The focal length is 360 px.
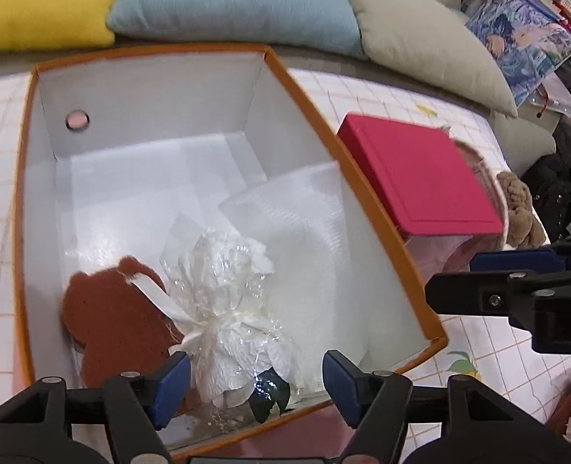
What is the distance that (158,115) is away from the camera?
330mm

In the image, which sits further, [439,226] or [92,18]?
[92,18]

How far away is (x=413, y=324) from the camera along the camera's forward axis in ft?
0.677

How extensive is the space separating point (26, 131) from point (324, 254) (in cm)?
21.6

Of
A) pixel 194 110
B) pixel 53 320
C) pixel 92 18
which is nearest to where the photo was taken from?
pixel 53 320

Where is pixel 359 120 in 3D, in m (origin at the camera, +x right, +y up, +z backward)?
(0.059, 0.090, -0.276)

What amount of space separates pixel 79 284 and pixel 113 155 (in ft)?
0.545

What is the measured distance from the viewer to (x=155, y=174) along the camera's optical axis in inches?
13.16

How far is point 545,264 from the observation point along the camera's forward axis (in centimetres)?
15.4

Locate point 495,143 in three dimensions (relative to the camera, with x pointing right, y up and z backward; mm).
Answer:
(456, 202, -674)

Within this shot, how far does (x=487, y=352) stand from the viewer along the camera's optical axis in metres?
0.334

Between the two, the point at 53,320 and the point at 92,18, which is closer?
the point at 53,320

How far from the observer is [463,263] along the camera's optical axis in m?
0.300

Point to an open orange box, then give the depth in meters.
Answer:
(370, 202), 0.233 meters

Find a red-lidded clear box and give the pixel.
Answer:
[419,182]

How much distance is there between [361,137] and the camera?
10.34 inches

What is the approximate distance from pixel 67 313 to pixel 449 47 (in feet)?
2.460

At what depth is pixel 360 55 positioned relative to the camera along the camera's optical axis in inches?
23.21

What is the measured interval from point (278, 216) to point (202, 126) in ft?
0.640
